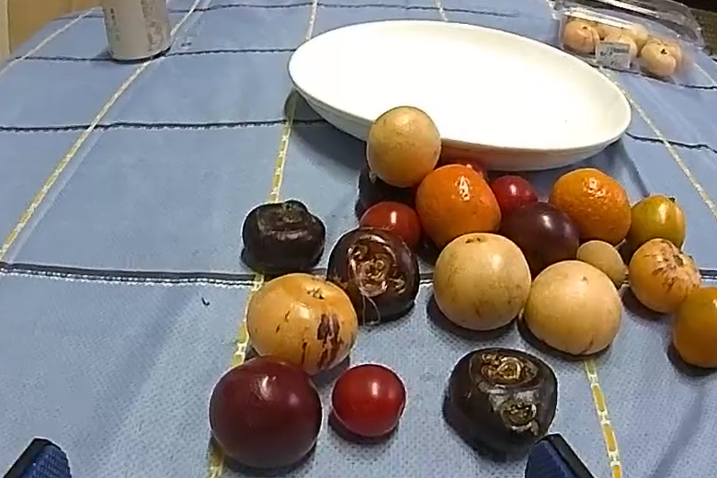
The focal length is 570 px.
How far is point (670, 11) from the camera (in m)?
0.491
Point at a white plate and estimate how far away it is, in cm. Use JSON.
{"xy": [509, 102], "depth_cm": 41.8}
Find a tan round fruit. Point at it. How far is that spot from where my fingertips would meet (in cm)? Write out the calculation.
Where the fingertips would meet: pixel (300, 429), depth ~ 13.1 cm
Tan round fruit: pixel (483, 280), depth ~ 23.3 cm
Forward = object depth - fingertip depth = 23.3 - 13.1 = 10.2 cm
Right of the fingertips ~ 7.8 cm
Down from the fingertips ~ -3.5 cm
Straight-line distance = sqrt(forward**2 + right**2 + down**2) = sqrt(10.2**2 + 7.8**2 + (-3.5)**2) = 13.3 cm
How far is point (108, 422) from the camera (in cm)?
22.0
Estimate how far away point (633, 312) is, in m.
0.255
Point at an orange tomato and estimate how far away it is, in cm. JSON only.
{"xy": [453, 198], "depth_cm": 26.5}
